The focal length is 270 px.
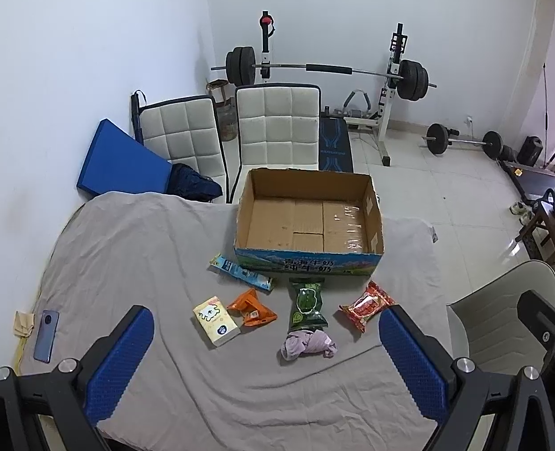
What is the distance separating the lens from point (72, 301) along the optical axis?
1.849 feet

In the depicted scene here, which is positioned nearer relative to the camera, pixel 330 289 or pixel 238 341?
pixel 238 341

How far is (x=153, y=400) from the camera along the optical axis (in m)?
0.444

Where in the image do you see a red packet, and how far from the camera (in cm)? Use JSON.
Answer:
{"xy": [366, 305], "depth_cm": 59.0}

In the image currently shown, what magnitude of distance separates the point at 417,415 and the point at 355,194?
0.596 metres

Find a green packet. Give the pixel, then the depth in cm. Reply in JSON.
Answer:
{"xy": [307, 302], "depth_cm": 59.2}

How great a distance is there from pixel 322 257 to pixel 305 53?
195.4cm

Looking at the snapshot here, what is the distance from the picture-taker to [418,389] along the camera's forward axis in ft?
0.247

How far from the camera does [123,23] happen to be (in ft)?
2.556

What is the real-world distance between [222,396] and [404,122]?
261.7 cm

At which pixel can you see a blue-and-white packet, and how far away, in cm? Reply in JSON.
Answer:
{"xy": [242, 271], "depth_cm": 63.5}

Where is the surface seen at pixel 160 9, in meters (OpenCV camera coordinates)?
(-0.599, -1.136, 0.995)

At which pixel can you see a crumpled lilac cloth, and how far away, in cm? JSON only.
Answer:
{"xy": [308, 345], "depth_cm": 53.0}

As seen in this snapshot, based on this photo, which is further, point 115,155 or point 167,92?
point 167,92

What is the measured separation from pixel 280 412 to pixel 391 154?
7.062 feet

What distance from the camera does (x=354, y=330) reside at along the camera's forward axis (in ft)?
1.830

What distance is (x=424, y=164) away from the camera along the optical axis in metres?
2.052

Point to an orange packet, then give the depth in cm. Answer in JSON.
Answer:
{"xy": [253, 307], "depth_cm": 58.9}

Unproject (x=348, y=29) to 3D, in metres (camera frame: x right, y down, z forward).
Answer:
(0.569, -1.509, 1.665)

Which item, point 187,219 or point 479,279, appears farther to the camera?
point 479,279

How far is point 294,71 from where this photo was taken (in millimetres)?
1965

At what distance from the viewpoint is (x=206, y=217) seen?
75.7 cm

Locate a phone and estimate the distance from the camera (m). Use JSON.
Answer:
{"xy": [46, 336], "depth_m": 0.487}
